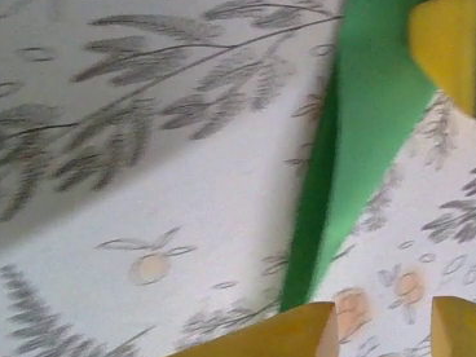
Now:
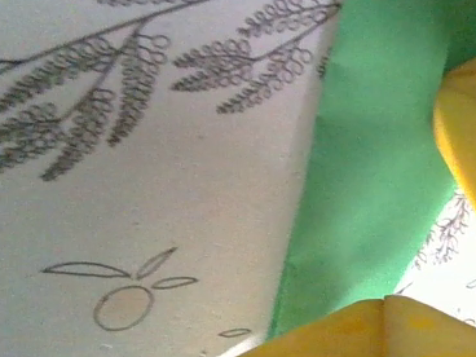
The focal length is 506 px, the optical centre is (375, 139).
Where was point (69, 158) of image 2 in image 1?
[108, 175]
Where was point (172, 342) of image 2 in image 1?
[183, 292]
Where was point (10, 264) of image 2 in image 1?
[80, 243]
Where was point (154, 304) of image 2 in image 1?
[168, 266]
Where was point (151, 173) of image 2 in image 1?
[156, 181]
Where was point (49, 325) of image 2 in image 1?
[106, 281]
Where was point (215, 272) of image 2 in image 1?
[205, 243]
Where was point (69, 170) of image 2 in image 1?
[108, 183]
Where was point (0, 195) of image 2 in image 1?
[71, 202]
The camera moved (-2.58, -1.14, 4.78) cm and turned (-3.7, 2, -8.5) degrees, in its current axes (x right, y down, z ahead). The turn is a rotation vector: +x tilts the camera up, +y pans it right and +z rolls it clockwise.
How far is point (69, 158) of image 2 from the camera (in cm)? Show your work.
Same point in image 1: (108, 175)
Lens distortion: small
Without the rotation = (108, 175) rotated by (3.7, -2, 8.5) degrees = (85, 101)
Parallax in y = 101 - 158 = -57 px
Pixels from centre = 101 - 139 = -38 px
Depth = (focal length * move down - pixels from centre * move ahead) / parallax = (506 * (-1.14) - (-38) * 4.78) / (-57) = (-576.84 - (-181.64)) / (-57) = -395.2 / (-57) = 6.9 cm
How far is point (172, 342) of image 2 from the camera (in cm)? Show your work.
Same point in image 1: (183, 292)
Lens distortion: small
Without the rotation = (183, 292) rotated by (3.7, -2, 8.5) degrees = (148, 228)
Parallax in y = 228 - 342 = -114 px
Pixels from centre = 228 - 139 = 89 px
Depth = (focal length * move down - pixels from centre * move ahead) / parallax = (506 * (-1.14) - 89 * 4.78) / (-114) = (-576.84 - 425.42) / (-114) = -1002.26 / (-114) = 8.8 cm
